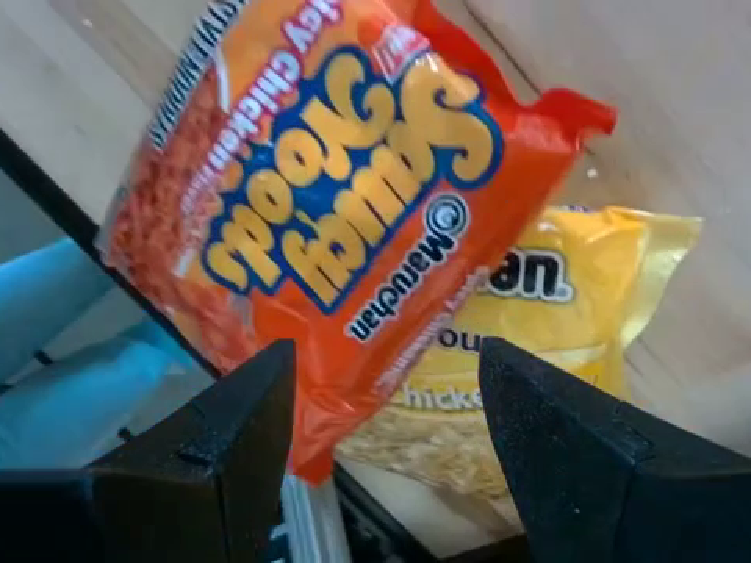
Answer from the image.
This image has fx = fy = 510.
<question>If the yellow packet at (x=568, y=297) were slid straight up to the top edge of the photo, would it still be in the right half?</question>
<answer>Yes</answer>
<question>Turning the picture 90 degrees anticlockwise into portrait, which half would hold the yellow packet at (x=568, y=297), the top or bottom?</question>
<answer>Top</answer>
